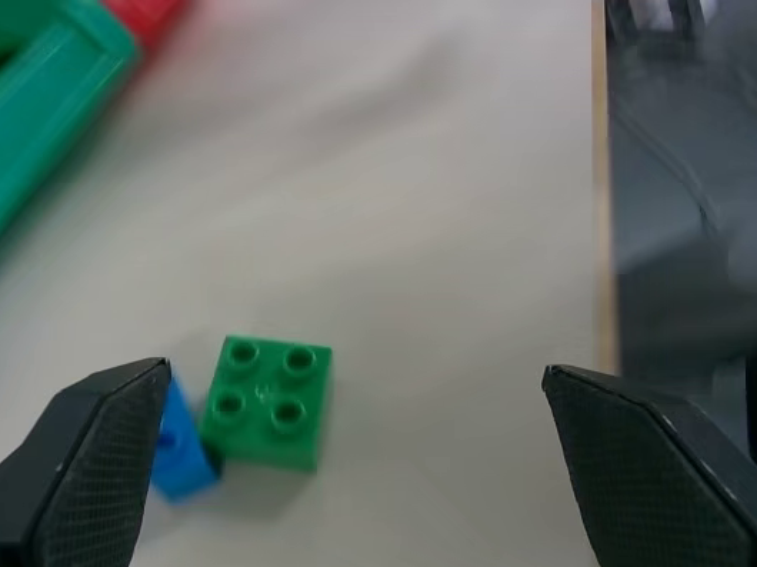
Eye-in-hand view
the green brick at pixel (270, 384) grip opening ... 3.3 cm.
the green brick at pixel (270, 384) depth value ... 16.3 cm.
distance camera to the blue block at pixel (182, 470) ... 15.0 cm.
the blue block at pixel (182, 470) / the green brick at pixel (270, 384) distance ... 3.4 cm.
